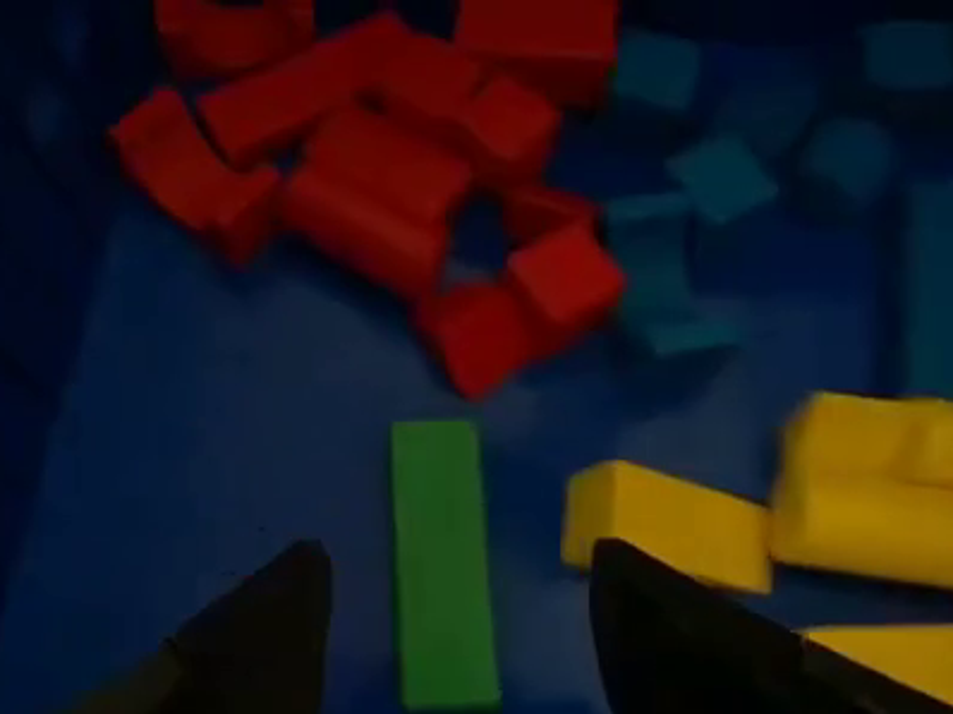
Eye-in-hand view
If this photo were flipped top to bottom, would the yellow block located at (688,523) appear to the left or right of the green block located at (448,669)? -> right
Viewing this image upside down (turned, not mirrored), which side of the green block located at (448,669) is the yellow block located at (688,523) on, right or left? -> left
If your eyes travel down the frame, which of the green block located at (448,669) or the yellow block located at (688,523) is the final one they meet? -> the green block
